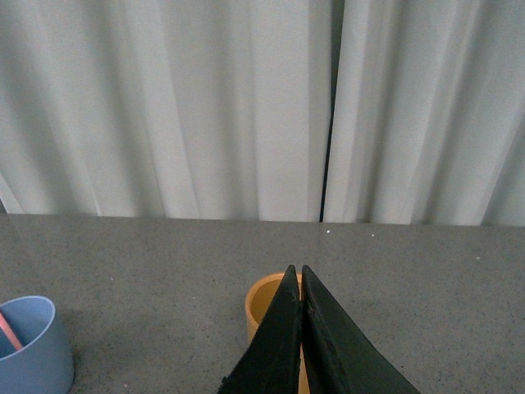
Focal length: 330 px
Measured at the fingertips, my distance to the chopstick at pixel (4,324) is 36.9 centimeters.
